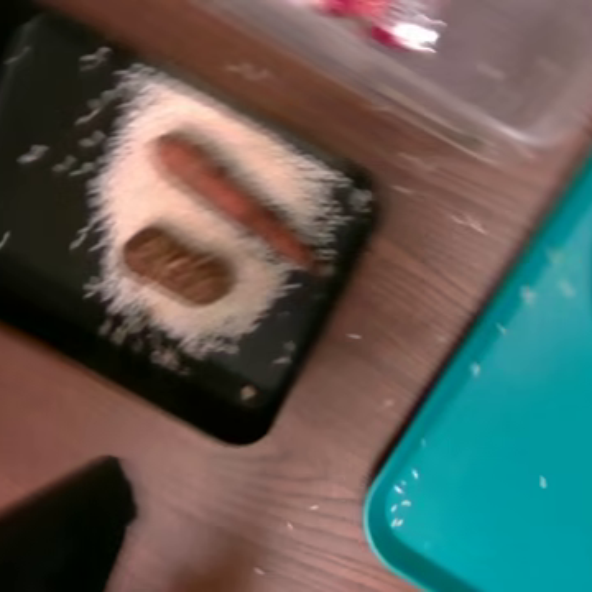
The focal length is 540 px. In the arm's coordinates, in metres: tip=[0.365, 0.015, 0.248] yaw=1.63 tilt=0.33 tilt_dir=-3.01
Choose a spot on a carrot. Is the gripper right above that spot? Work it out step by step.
Carrot: at (191, 165)
Going straight down, the gripper lands at: (383, 297)
Gap right in the image ≈ -0.113 m
Gap up in the image ≈ 0.081 m
Image right, in the arm's axes = (cos(yaw), sin(yaw)) = (cos(1.63), sin(1.63)) = (-0.059, 0.998)
Image up, in the arm's axes = (-sin(yaw), cos(yaw)) = (-0.998, -0.059)
Move = gap right · image right + gap up · image up = -0.113 · (-0.059, 0.998) + 0.081 · (-0.998, -0.059) = (-0.074, -0.118) m
New position = tip + move = (0.365, 0.015) + (-0.074, -0.118) = (0.291, -0.103) m
Distance to move = √((-0.074)² + (-0.118)²) = 0.139 m
Lined up (within 0.02 m)? 0.139 ≥ 0.02, so no
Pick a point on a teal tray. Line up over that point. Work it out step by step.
Teal tray: at (545, 413)
Going straight down, the gripper lands at: (383, 297)
Gap right in the image ≈ 0.109 m
Gap up in the image ≈ -0.077 m
Image right, in the arm's axes = (cos(yaw), sin(yaw)) = (cos(1.63), sin(1.63)) = (-0.059, 0.998)
Image up, in the arm's axes = (-sin(yaw), cos(yaw)) = (-0.998, -0.059)
Move = gap right · image right + gap up · image up = 0.109 · (-0.059, 0.998) + (-0.077) · (-0.998, -0.059) = (0.070, 0.113) m
New position = tip + move = (0.365, 0.015) + (0.070, 0.113) = (0.435, 0.128) m
Distance to move = √(0.070² + 0.113²) = 0.133 m
Lined up before moving (within 0.02 m)? 0.133 ≥ 0.02, so no
